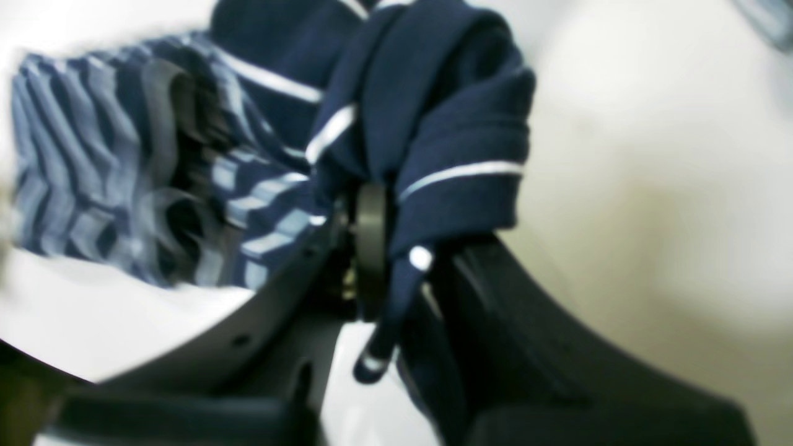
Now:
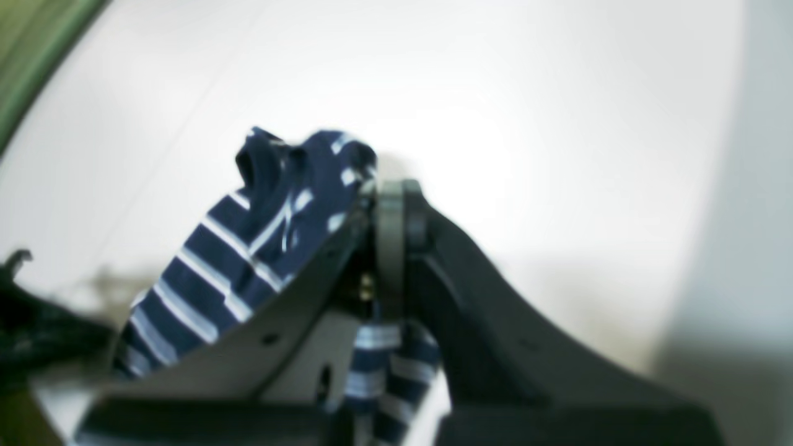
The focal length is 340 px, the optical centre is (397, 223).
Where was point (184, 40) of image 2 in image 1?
out of view
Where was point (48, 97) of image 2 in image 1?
out of view
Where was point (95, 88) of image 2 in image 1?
out of view
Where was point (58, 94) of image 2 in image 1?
out of view
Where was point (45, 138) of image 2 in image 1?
out of view
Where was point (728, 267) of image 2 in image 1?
out of view
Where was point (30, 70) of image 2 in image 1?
out of view
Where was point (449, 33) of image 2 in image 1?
out of view
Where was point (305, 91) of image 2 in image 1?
out of view
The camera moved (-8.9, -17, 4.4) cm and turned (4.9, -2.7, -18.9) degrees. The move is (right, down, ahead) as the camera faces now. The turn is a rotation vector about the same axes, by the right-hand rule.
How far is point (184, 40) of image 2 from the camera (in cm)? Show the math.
Same point in image 1: out of view, so can't triangulate
Estimated depth ~ 38.3 cm
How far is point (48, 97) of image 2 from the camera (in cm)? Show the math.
Same point in image 1: out of view, so can't triangulate
Estimated depth ~ 42.1 cm
